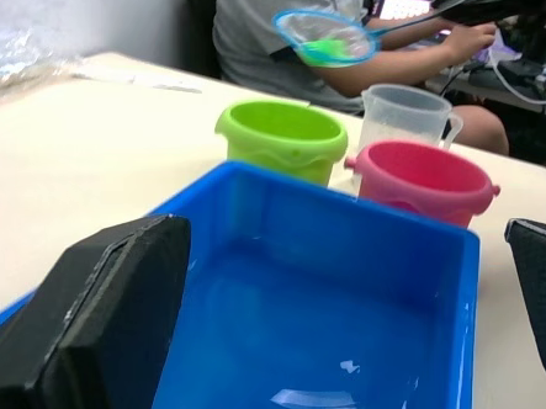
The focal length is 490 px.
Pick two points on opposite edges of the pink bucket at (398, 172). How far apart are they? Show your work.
Actual span ≈ 12.2 cm
Edge pixels: (346, 158), (492, 199)
Span in the image = √((492 - 346)² + (199 - 158)²) = 152 px
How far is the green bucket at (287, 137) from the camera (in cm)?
42.5
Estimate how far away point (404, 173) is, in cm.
45.6
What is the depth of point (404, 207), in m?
0.373
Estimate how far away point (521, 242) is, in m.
0.095
